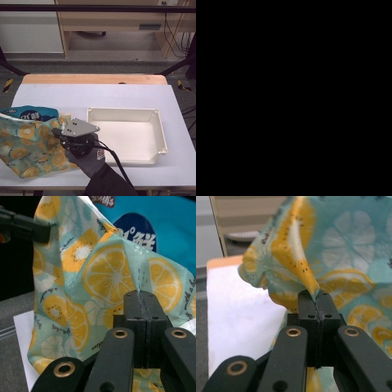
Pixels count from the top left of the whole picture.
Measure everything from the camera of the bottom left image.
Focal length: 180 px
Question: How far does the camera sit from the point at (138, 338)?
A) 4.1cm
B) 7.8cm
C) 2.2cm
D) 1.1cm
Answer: B

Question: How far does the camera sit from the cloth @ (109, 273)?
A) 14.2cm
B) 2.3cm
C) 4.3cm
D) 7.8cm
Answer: A

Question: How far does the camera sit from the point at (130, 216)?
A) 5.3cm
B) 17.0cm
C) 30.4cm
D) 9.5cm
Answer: B

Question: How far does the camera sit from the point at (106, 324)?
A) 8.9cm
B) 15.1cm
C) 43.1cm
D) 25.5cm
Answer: B

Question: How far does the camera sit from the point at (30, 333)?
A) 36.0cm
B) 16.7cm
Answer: A

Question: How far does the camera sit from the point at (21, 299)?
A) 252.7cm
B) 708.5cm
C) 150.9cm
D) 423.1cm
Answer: C

